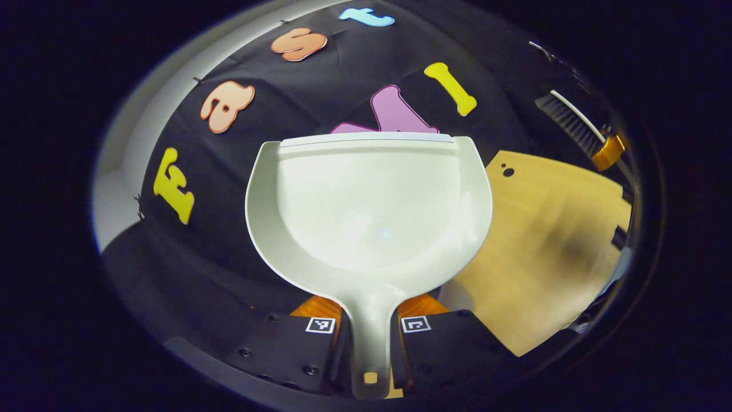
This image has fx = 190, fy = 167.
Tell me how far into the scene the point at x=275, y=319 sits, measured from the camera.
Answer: About 6.6cm from the camera.
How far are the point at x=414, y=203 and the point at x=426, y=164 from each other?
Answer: About 4.0cm.
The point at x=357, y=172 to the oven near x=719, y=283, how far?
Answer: The camera can't see the oven from here.
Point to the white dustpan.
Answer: x=369, y=206
